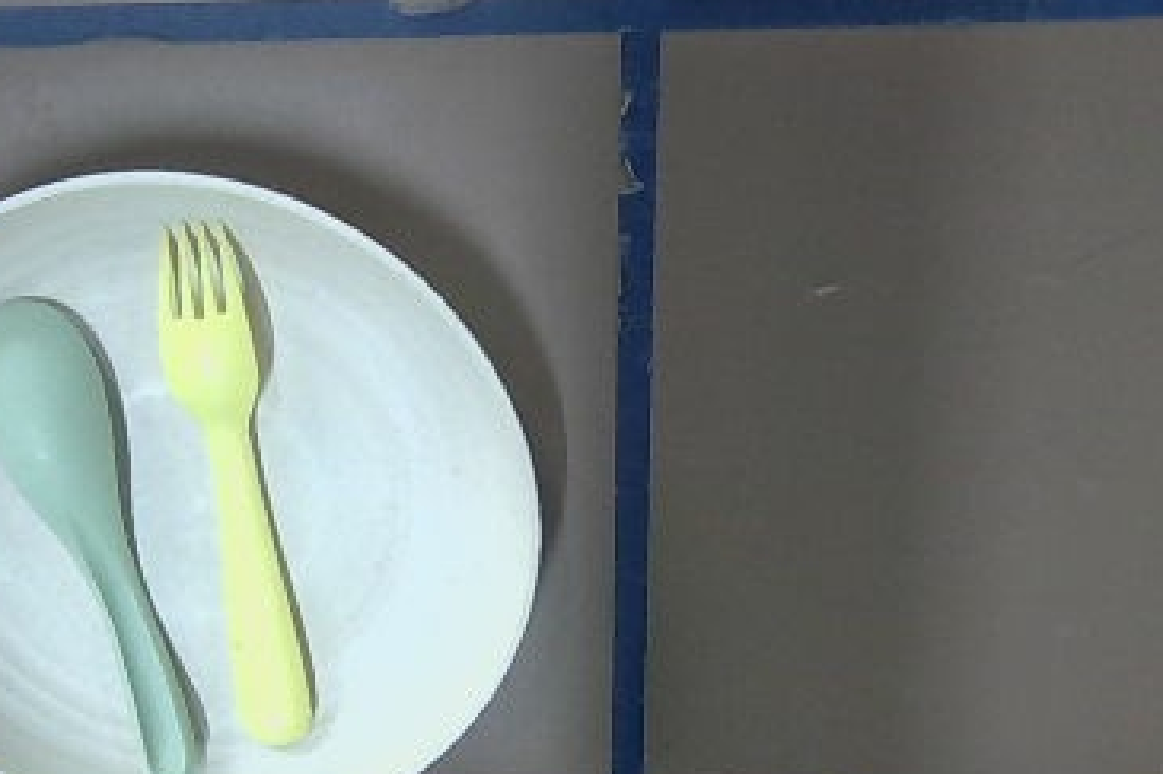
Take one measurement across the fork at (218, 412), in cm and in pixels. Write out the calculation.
True span ≈ 15.6 cm
Edges: (188, 223), (273, 745)
Apparent span = √((273 - 188)² + (745 - 223)²) = 529 px
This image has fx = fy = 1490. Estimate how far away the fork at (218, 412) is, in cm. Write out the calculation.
Depth = focal length · true span / apparent span = 1490 · 15.6 / 529 = 43.9 cm
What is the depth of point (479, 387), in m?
0.397
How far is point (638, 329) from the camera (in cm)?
40.9
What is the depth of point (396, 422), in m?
0.417
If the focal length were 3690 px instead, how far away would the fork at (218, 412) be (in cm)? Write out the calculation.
Depth = focal length · true span / apparent span = 3690 · 15.6 / 529 = 108.8 cm
